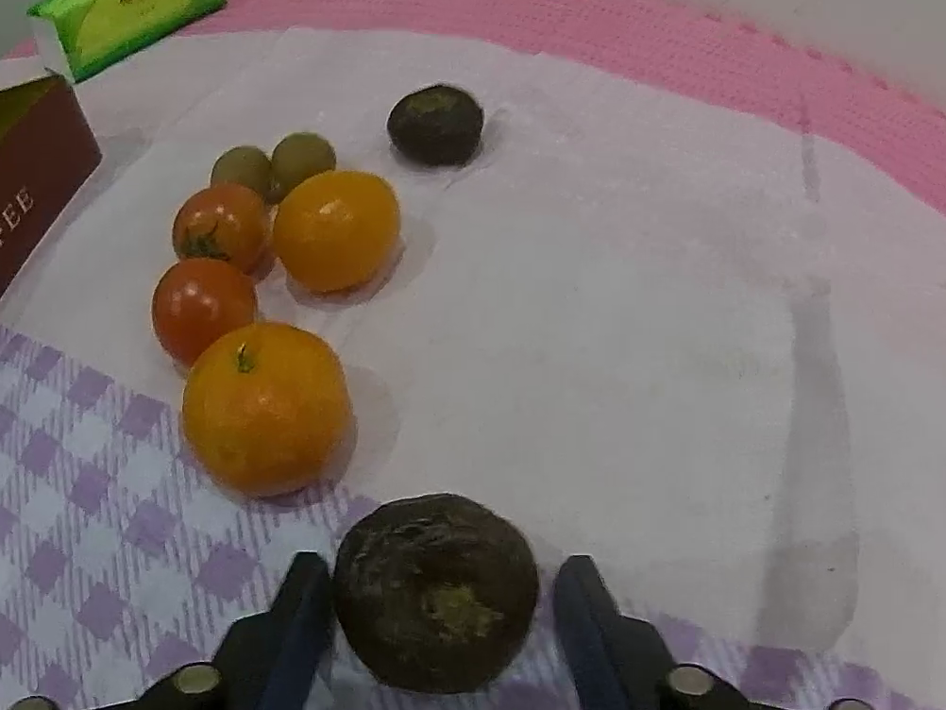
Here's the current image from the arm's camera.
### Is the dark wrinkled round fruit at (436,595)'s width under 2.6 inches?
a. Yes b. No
a

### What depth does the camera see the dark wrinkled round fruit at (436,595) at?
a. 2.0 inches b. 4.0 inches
b

